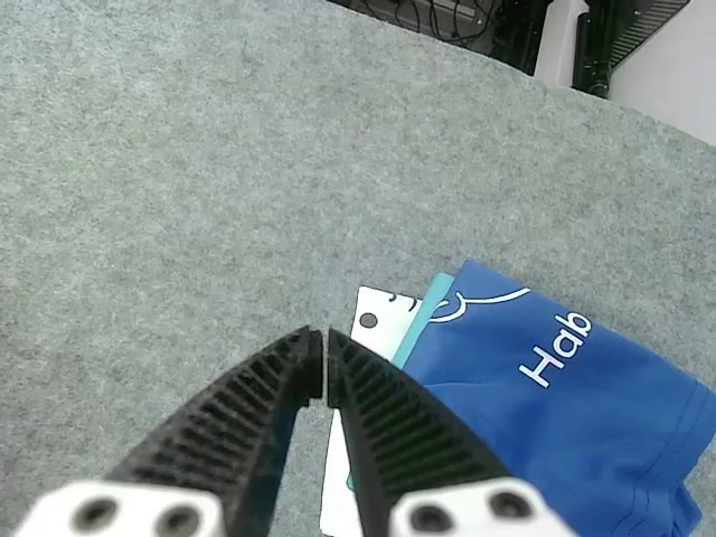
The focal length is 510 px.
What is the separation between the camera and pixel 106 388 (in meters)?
0.30

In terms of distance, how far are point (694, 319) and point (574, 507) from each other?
17.7cm

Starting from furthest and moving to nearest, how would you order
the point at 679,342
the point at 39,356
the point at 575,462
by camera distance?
the point at 679,342 → the point at 39,356 → the point at 575,462

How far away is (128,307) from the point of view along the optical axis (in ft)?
1.01

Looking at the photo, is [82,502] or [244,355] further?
[244,355]

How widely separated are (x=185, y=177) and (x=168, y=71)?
3.04 inches

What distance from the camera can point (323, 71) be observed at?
1.174ft

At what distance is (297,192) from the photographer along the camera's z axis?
337mm

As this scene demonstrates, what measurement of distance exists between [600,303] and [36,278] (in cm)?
36.0

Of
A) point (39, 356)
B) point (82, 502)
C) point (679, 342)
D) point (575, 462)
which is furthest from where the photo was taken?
point (679, 342)

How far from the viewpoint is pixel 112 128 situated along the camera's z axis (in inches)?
13.10

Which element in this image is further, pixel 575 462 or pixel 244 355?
pixel 244 355

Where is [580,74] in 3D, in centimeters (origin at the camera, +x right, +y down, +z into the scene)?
(41.9, -34.7, 93.8)

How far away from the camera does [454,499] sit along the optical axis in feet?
0.25

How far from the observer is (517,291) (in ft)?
0.95

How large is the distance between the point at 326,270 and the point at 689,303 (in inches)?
9.95

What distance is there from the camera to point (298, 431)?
304 millimetres

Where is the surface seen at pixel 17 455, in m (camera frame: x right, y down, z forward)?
(-0.188, 0.108, 0.285)

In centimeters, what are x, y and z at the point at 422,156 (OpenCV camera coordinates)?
(4.9, -7.5, 35.3)

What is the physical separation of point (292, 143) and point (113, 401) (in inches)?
7.66

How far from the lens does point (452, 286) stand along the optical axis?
0.30 meters

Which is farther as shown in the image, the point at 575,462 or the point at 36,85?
the point at 36,85

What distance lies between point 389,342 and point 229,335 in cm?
9.8
